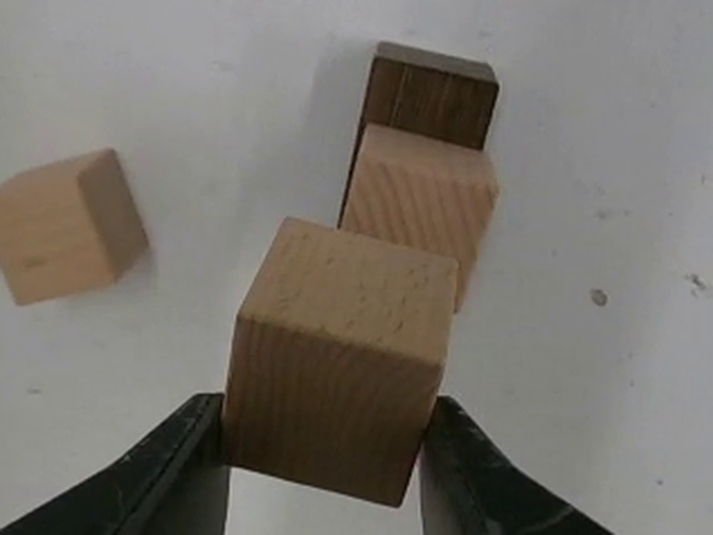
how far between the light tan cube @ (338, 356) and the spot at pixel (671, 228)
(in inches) 5.9 in.
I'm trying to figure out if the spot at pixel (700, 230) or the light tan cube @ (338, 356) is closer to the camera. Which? The light tan cube @ (338, 356).
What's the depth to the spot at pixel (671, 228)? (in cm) 24.0 cm.
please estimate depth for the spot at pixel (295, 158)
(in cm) 24.0 cm.
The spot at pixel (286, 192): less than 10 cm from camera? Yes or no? No.
